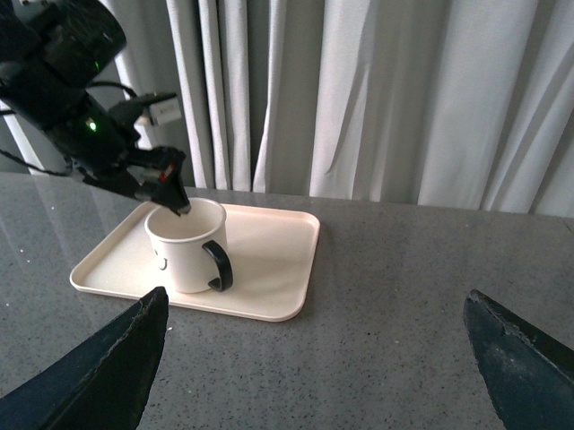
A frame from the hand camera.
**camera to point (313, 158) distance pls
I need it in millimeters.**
608

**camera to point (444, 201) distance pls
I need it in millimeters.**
610

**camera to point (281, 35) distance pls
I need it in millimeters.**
499

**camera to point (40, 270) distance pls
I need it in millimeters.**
482

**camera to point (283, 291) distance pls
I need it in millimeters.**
446

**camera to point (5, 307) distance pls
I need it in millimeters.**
424

